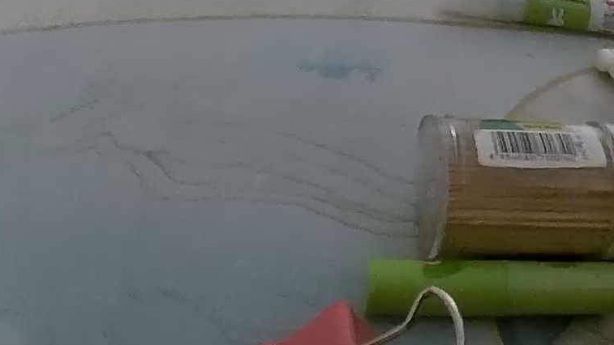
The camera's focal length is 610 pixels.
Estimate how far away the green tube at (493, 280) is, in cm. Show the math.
Actual span ≈ 1.7 cm
Edges: (493, 316), (494, 261)
Span in pixels = √((494 − 493)² + (316 − 261)²) = 55 px
Distance from the camera = focal length × actual span ÷ span in pixels = 610 × 1.7 ÷ 55 = 18.9 cm
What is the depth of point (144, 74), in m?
0.263
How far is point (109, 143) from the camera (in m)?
0.236
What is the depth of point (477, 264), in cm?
18.5
